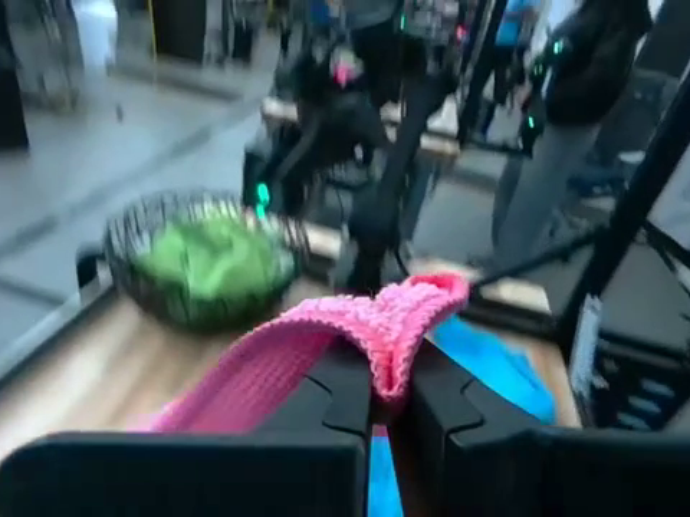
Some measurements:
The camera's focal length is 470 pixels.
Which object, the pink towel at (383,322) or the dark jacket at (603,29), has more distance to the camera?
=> The dark jacket.
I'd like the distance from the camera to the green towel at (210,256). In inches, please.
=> 26.3 inches.
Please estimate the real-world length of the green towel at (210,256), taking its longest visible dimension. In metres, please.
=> 0.205 metres.
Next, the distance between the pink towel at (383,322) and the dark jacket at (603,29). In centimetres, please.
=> 197.4 centimetres.
